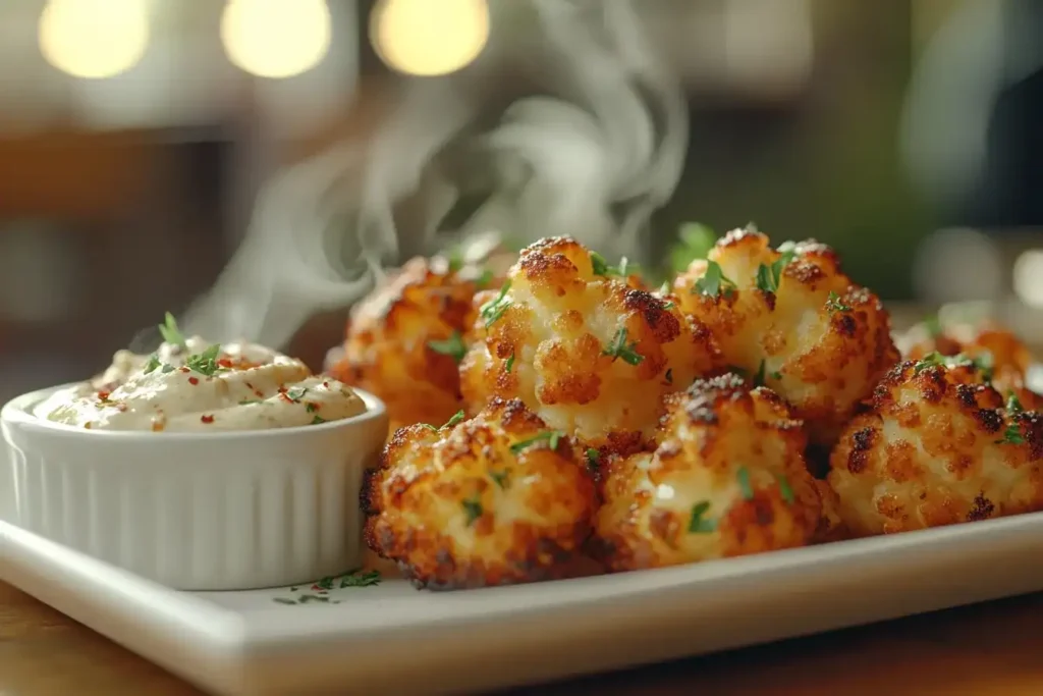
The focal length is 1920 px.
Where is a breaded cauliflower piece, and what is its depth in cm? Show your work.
Location: (581, 348)
Opposite edges: (479, 316), (719, 366)
Size in pixels = sqrt((719 - 479)**2 + (366 - 316)**2) = 245 px
Real size ~ 4.5 cm
Depth = focal length * real size / size in pixels = 1920 * 4.5 / 245 = 35.3 cm
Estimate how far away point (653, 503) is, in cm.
31.9
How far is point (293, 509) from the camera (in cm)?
36.1
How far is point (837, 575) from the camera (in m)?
0.310
